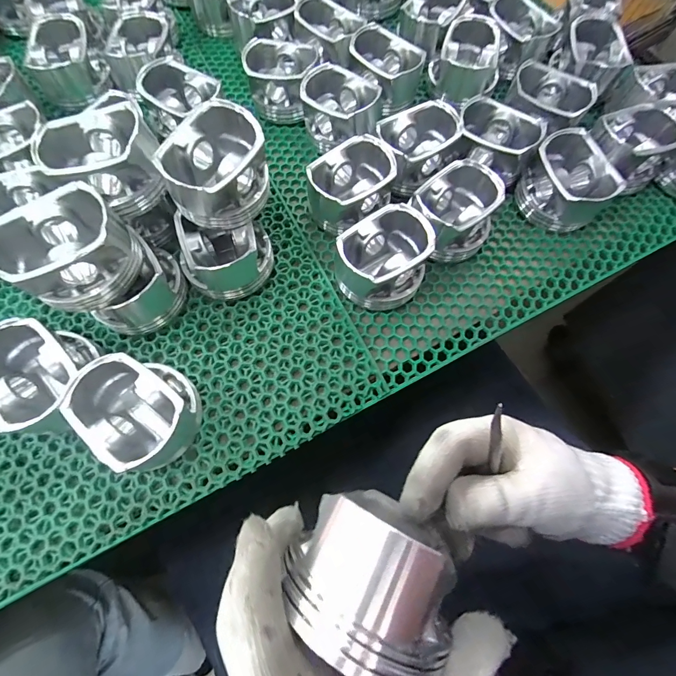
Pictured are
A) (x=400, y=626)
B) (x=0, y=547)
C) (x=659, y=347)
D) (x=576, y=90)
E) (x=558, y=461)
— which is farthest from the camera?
(x=659, y=347)

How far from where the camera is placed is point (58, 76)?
365 millimetres

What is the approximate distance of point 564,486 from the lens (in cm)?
19.1

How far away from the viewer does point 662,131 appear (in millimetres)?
339

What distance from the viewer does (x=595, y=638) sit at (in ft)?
0.79

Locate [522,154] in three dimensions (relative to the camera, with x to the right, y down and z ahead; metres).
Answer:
(0.162, -0.161, 0.321)

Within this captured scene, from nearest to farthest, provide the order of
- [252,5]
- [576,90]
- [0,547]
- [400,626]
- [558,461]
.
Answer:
[400,626] < [558,461] < [0,547] < [576,90] < [252,5]

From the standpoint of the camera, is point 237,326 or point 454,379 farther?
point 454,379

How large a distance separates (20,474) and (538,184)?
1.592 ft

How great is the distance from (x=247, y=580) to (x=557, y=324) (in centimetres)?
98.5

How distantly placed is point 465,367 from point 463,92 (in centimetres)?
32.8

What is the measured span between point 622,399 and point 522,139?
2.643 ft

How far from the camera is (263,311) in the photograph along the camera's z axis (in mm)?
312

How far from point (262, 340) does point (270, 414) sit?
0.06m

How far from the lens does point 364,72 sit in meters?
0.38

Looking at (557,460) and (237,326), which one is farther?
(237,326)

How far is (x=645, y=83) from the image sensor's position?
1.165 feet

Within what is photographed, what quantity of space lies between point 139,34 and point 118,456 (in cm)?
42.6

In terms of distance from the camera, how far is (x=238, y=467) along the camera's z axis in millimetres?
270

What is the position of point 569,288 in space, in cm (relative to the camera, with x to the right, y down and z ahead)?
(20.8, -4.5, 32.8)

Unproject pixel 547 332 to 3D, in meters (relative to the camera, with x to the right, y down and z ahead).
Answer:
(0.540, -0.015, 0.943)

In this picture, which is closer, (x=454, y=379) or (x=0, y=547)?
(x=0, y=547)

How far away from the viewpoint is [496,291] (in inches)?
12.59
